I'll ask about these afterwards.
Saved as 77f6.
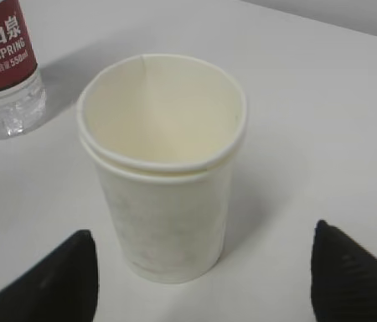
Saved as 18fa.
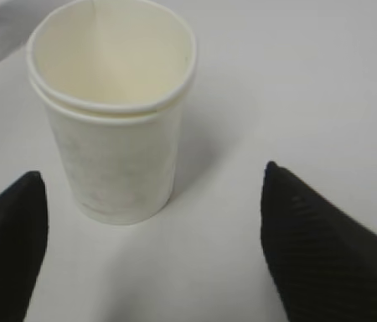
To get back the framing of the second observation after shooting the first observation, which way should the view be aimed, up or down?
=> Down
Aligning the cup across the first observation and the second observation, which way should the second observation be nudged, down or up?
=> Down
